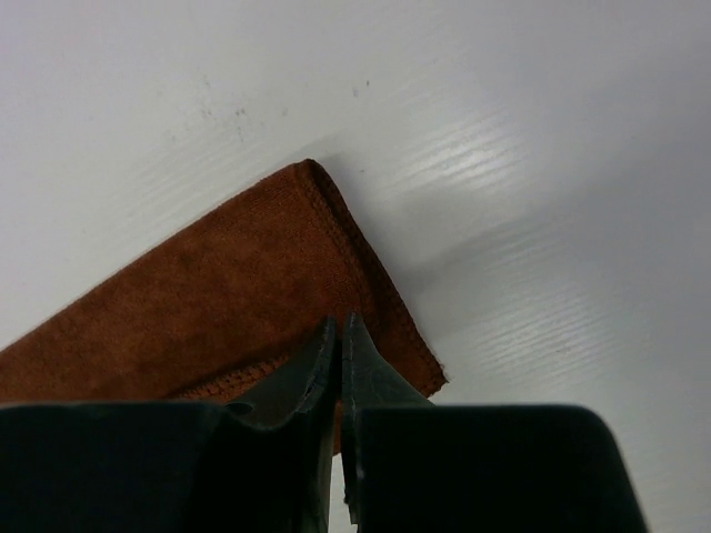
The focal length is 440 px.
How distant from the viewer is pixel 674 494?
19.2 cm

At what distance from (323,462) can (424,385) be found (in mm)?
136

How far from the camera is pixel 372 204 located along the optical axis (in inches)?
7.87

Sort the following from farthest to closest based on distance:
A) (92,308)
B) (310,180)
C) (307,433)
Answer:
(92,308)
(310,180)
(307,433)

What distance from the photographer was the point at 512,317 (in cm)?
19.5

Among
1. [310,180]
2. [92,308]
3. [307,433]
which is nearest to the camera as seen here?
[307,433]

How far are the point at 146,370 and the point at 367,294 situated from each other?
4.85 inches

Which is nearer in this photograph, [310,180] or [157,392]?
[310,180]

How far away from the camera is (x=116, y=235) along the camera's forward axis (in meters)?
0.225

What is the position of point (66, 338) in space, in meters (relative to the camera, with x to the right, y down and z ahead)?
(-0.154, 0.036, 0.229)

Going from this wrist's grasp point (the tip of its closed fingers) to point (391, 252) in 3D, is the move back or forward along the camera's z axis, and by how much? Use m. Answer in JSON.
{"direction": "forward", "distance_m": 0.052}

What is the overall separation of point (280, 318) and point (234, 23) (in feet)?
0.452

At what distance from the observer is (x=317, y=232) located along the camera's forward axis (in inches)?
7.62

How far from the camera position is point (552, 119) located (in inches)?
7.17

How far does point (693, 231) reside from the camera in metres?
0.178

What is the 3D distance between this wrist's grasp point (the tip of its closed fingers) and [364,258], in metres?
0.052

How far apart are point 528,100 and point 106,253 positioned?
21.7 centimetres

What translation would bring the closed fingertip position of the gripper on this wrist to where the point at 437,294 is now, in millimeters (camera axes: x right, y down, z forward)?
(41, -8, 51)

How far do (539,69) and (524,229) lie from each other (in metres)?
0.066

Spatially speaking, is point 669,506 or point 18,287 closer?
point 669,506

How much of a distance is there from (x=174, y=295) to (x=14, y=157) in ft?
0.386

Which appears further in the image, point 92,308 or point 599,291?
point 92,308

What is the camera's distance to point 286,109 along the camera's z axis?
0.201 meters

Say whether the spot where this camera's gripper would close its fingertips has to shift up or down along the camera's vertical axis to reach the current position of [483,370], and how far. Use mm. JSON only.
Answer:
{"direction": "down", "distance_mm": 27}

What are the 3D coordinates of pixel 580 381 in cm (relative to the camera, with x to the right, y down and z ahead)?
(9.9, 5.0, 19.4)

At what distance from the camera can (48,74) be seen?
22.0 cm

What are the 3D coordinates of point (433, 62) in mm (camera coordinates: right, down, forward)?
(33, -89, 187)
